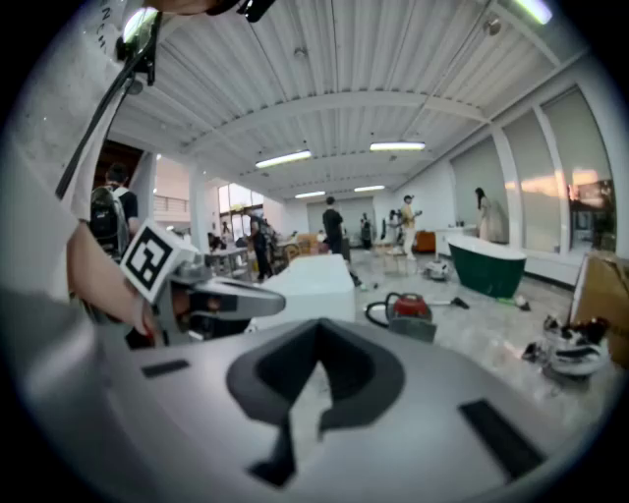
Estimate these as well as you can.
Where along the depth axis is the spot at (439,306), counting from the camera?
1351 millimetres

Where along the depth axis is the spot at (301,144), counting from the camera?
2891 millimetres

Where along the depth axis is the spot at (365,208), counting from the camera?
5877 millimetres

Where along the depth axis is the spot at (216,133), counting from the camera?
1678 millimetres

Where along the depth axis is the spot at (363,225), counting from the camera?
5890 millimetres

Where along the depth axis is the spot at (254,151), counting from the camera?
2833 millimetres

